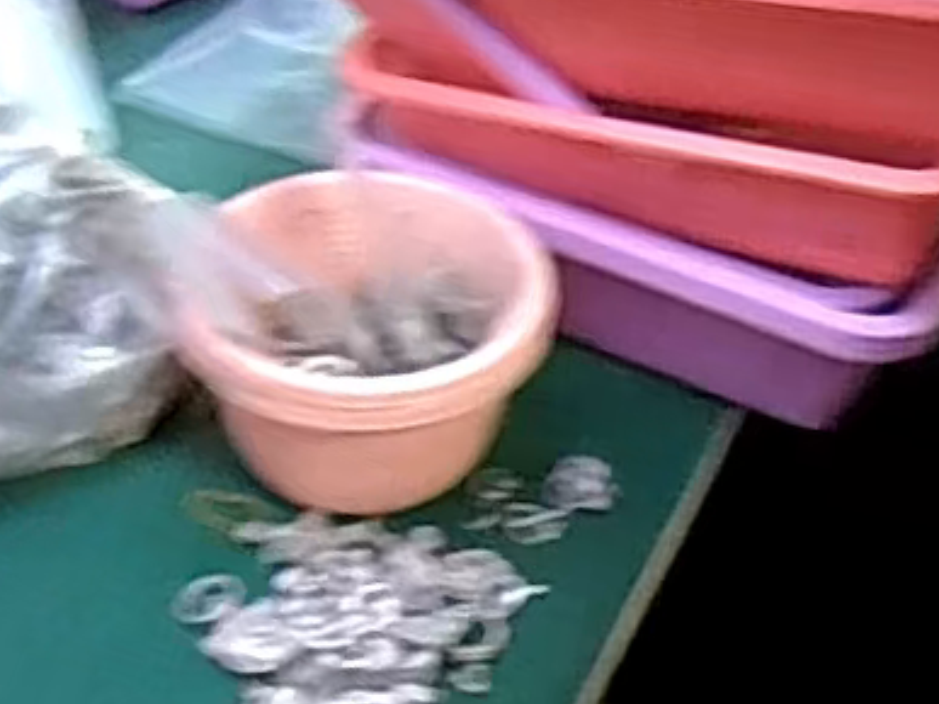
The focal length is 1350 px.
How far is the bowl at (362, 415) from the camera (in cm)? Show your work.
Edges: (176, 338), (555, 338)
True span ≈ 15.7 cm
Apparent span = 555 - 176 = 379 px
Depth = focal length · true span / apparent span = 1350 · 15.7 / 379 = 55.9 cm
